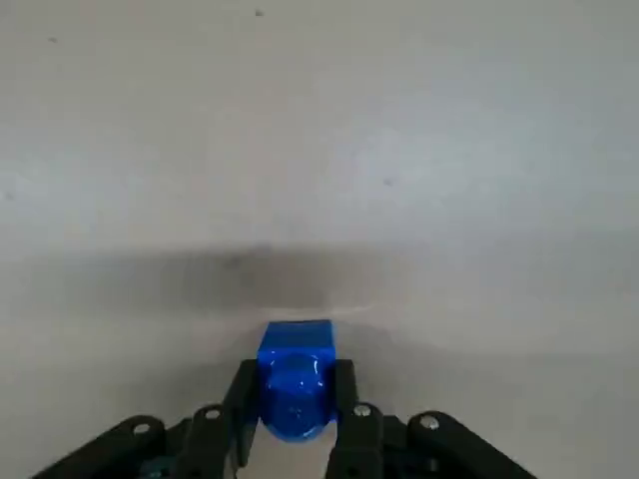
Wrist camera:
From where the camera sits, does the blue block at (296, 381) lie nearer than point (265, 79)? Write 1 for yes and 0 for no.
1
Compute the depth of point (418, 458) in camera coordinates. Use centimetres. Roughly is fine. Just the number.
10
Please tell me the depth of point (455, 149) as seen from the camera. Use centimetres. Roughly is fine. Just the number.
19
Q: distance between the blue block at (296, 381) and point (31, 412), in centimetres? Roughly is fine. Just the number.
16
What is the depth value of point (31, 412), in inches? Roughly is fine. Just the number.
8
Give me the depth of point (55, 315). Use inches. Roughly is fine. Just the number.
8
